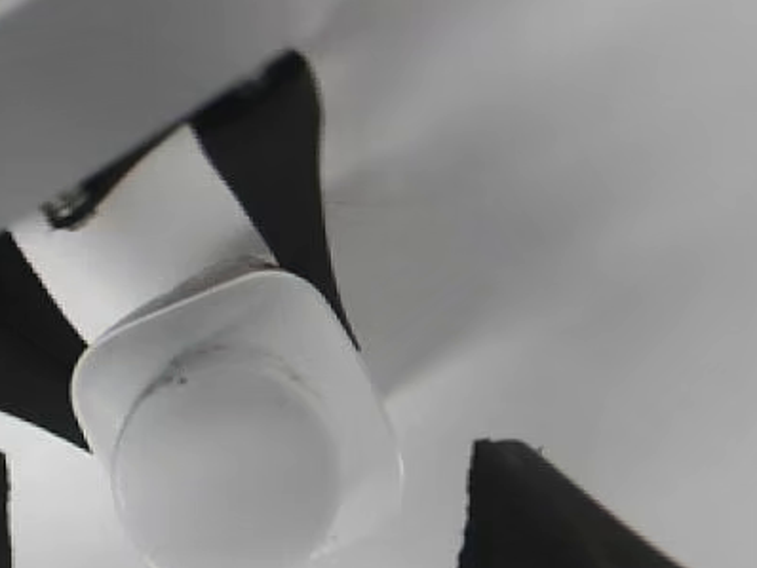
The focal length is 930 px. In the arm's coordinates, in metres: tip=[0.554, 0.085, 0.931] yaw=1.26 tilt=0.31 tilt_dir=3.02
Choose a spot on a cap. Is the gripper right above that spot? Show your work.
Cap: pixel (221, 477)
Spot straight below the gripper: (252, 442)
Error right in the image ≈ -0.005 m
Error up in the image ≈ -0.006 m
Image right, in the arm's axes = (cos(yaw), sin(yaw)) = (cos(1.26), sin(1.26)) = (0.306, 0.952)
Image up, in the arm's axes = (-sin(yaw), cos(yaw)) = (-0.952, 0.306)
Move = error right × image right + error up × image up = -0.005 × (0.306, 0.952) + (-0.006) × (-0.952, 0.306) = (0.004, -0.007) m
Target = tip + move = (0.554, 0.085) + (0.004, -0.007) = (0.558, 0.078) m
Distance to move = √(0.004² + (-0.007)²) = 0.008 m
Lined up (within 0.02 m)? 0.008 < 0.02, so yes
